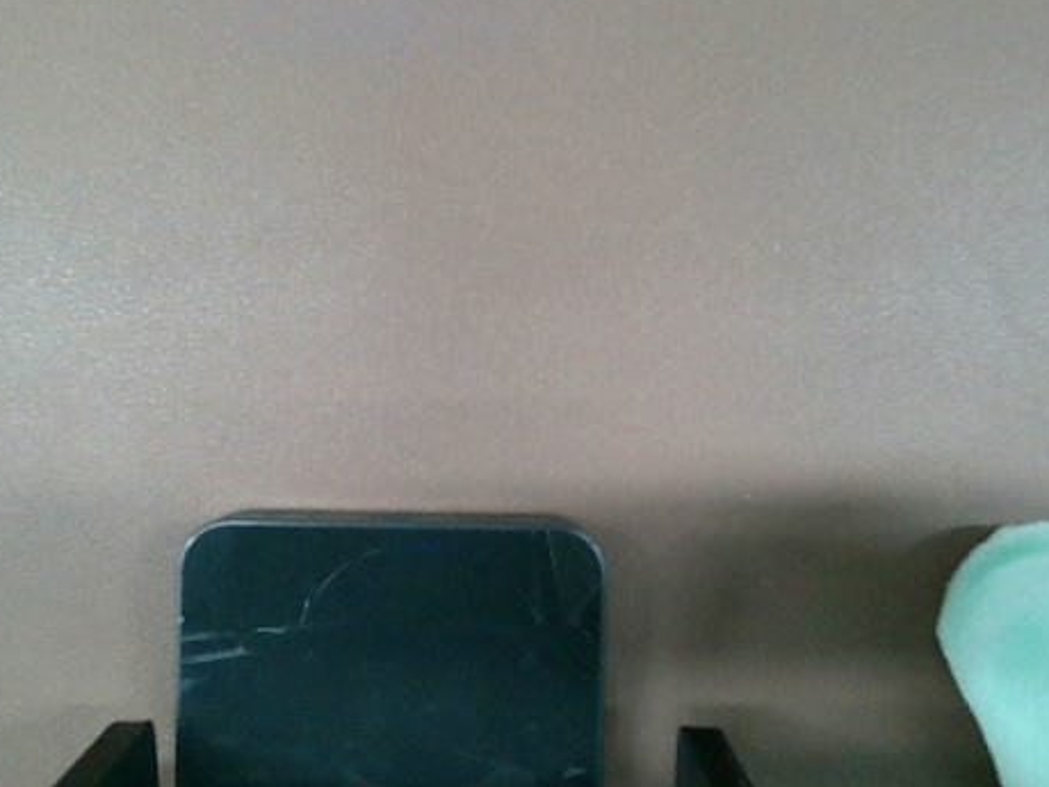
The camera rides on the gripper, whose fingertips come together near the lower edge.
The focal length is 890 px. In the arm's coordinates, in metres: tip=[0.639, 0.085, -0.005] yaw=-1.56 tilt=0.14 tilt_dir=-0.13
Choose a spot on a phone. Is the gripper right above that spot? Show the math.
Phone: pixel (391, 740)
Spot straight below the gripper: (424, 749)
Offset right in the picture: about -0.005 m
Offset up in the picture: about 0.006 m
Picture right, in the arm's axes = (cos(yaw), sin(yaw)) = (cos(-1.56), sin(-1.56)) = (0.011, -1.000)
Picture up, in the arm's axes = (-sin(yaw), cos(yaw)) = (1.000, 0.011)
Move = offset right * picture right + offset up * picture up = -0.005 * (0.011, -1.000) + 0.006 * (1.000, 0.011) = (0.006, 0.005) m
Goal = tip + move = (0.639, 0.085) + (0.006, 0.005) = (0.645, 0.090) m
Length of the move = sqrt(0.006^2 + 0.005^2) = 0.008 m
Lined up (within 0.02 m)? 0.008 < 0.02, so yes
